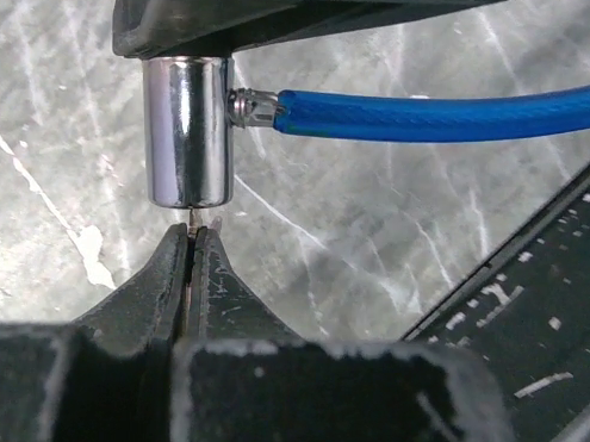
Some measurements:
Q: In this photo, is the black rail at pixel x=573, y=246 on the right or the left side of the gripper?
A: Right
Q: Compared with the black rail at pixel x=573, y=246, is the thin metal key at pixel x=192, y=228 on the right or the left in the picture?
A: Left
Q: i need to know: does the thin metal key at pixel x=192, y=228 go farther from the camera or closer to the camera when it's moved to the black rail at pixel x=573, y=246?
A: Farther
